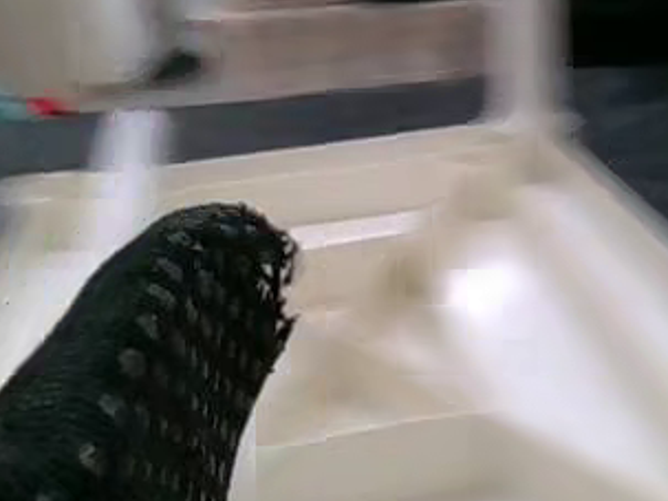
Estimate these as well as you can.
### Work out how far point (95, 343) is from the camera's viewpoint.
Around 73 mm.

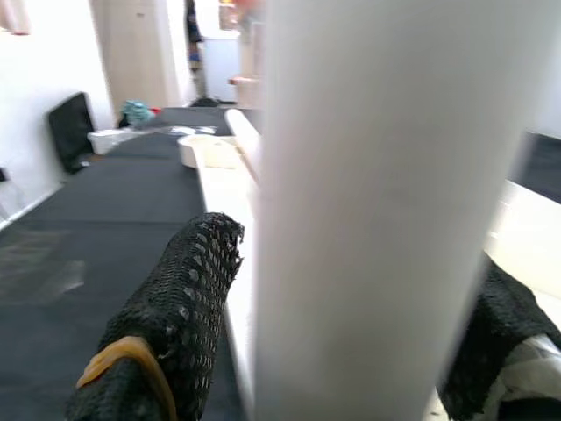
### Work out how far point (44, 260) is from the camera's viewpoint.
Around 301 mm.

